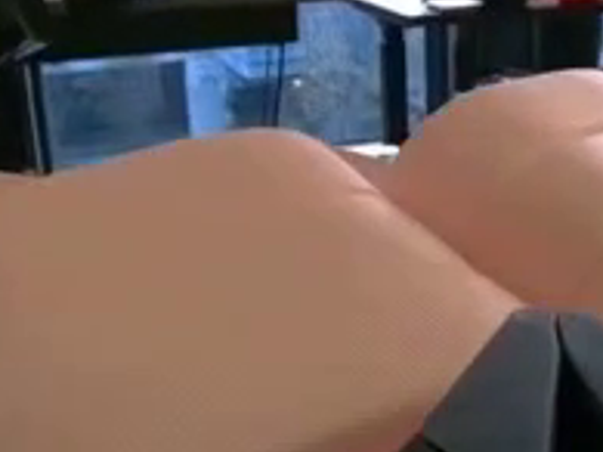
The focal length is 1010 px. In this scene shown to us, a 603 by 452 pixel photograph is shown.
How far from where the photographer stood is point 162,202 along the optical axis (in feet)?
0.562

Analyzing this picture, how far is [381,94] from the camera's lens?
3.022m

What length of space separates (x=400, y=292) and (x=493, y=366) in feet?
0.188

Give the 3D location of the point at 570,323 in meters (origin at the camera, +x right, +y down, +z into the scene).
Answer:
(0.027, 0.010, 0.098)

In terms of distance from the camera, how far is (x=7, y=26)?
0.568m

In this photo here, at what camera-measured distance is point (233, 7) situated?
1.126 m

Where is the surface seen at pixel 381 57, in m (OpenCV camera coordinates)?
(0.245, -0.499, 2.959)

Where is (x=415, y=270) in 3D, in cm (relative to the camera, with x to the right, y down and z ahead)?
(1.8, 0.7, 15.0)

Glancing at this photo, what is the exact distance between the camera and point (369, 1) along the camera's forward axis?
2969 millimetres

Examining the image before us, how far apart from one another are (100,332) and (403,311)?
42 mm

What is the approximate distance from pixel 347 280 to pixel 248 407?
2.8 centimetres

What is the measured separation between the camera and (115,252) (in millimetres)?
162

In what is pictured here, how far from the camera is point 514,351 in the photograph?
9.2cm

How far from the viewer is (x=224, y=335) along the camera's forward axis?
142mm

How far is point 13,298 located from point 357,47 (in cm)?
348.5

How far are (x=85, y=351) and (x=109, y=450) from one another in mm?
20

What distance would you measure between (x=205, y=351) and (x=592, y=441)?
0.067 metres

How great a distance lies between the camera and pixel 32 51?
573mm
